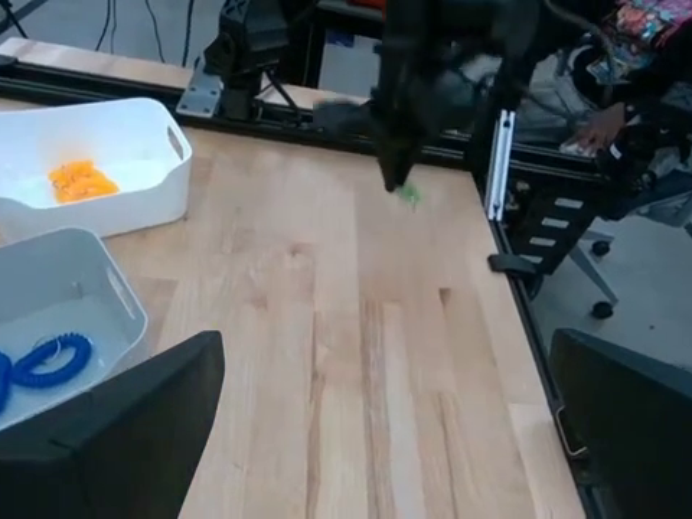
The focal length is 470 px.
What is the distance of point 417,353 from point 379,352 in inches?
1.53

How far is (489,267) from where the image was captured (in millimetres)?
576

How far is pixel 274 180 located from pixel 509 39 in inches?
13.39

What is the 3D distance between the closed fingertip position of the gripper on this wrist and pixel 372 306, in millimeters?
389

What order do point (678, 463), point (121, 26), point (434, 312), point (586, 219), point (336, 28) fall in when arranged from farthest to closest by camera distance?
1. point (121, 26)
2. point (336, 28)
3. point (586, 219)
4. point (434, 312)
5. point (678, 463)

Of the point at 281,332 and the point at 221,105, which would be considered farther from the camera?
the point at 221,105

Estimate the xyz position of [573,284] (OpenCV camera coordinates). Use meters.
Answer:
(0.911, 0.101, 1.876)

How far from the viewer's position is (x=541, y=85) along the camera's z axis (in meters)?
1.53

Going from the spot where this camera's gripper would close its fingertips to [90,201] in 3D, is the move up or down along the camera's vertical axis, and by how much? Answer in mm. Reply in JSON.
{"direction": "up", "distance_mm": 76}

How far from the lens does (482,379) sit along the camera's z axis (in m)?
0.46

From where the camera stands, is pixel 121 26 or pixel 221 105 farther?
pixel 121 26

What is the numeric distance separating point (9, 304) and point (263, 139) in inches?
15.56

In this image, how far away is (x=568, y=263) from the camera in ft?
6.45

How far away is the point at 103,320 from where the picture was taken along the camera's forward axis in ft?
1.37

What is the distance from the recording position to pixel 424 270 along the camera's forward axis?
55.2 centimetres

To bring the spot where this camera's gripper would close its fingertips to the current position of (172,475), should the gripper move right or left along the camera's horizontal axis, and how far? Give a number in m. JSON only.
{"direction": "left", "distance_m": 0.040}

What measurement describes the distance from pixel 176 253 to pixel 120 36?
2655 mm

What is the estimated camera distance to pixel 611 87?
51.15 inches

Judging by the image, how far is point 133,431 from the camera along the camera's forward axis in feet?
0.23

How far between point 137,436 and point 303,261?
45.4cm

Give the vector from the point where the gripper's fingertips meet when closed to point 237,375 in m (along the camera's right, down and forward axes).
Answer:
(-0.105, 0.083, 0.303)

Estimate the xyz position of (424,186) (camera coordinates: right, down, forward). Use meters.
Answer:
(0.113, -0.105, 0.674)

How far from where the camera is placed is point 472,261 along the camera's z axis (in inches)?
22.76

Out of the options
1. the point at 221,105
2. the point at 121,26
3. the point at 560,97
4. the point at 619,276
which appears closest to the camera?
the point at 221,105

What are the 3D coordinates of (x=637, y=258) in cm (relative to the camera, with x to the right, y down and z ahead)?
(131.0, -0.3, 209.6)

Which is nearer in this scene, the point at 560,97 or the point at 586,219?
the point at 586,219

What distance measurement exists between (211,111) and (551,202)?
54.1 centimetres
